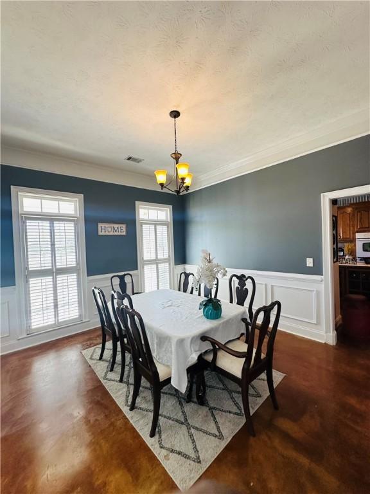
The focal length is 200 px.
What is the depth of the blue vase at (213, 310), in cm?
204.5
